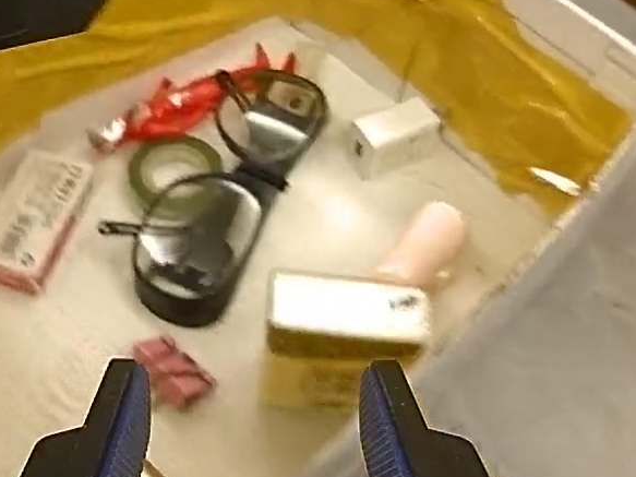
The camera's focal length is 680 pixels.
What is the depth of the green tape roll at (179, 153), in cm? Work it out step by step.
Real span ≈ 4.2 cm
Edges: (129, 182), (206, 143)
Span in the image = sqrt((206 - 129)^2 + (182 - 143)^2) = 86 px
Depth = focal length * real span / span in the image = 680 * 4.2 / 86 = 33.2 cm
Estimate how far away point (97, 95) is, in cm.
34.1
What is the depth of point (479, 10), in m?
0.286
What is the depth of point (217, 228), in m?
0.303
